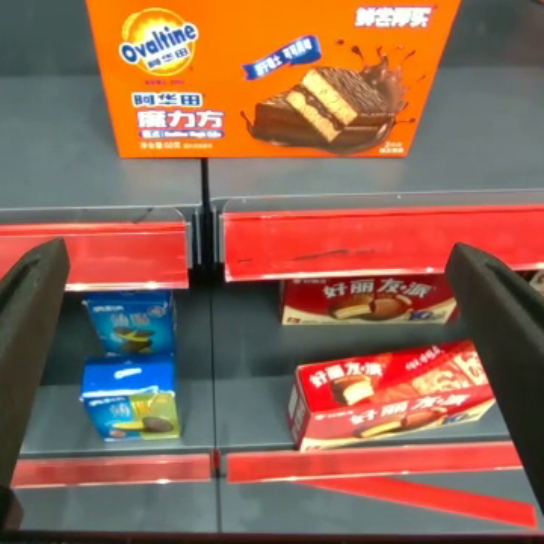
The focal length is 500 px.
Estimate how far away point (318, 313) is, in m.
0.680
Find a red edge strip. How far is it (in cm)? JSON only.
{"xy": [488, 455], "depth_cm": 60.5}
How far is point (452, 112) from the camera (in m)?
0.332
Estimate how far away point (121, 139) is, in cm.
29.4
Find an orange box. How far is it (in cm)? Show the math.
Position in the image: (247, 77)
Edge pixels: (103, 78), (432, 78)
Span in pixels = 432 − 103 = 329 px
Real span ≈ 17.6 cm
Distance from the camera = focal length × real span ÷ span in pixels = 500 × 17.6 ÷ 329 = 26.7 cm
